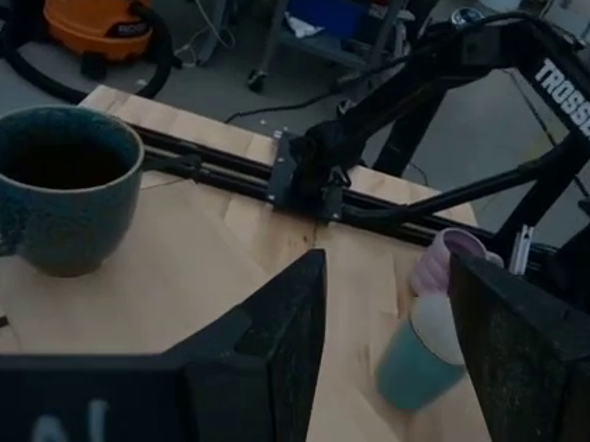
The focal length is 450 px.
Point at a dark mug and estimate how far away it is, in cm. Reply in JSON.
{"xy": [55, 176], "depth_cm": 35.9}
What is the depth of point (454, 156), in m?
3.01
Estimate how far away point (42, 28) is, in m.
2.32
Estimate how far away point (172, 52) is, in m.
2.48
